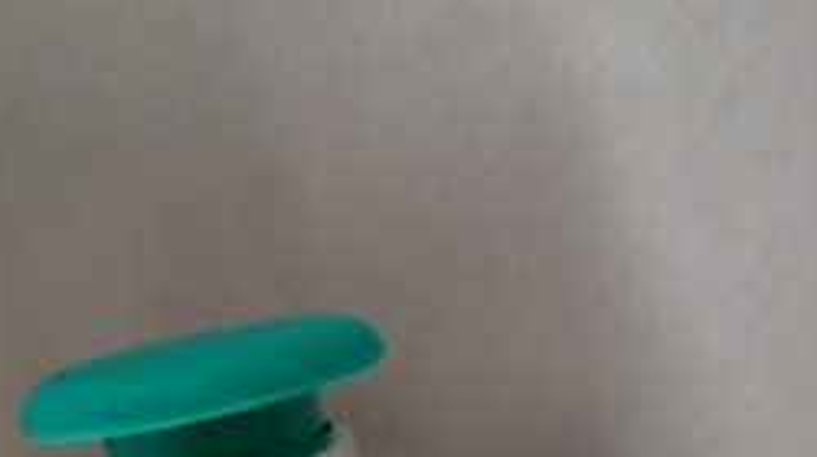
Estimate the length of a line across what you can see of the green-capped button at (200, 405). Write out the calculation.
True size ≈ 3.6 cm
Endpoints: (31, 439), (358, 374)
Apparent size = √((358 − 31)² + (439 − 374)²) = 333 px
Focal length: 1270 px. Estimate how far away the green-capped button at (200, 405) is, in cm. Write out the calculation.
Depth = focal length × true size ÷ apparent size = 1270 × 3.6 ÷ 333 = 13.7 cm
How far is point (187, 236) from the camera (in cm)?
22.4
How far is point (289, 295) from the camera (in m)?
0.23
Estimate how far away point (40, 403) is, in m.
0.13
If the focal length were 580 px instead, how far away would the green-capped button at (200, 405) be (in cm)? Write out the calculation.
Depth = focal length × true size ÷ apparent size = 580 × 3.6 ÷ 333 = 6.3 cm
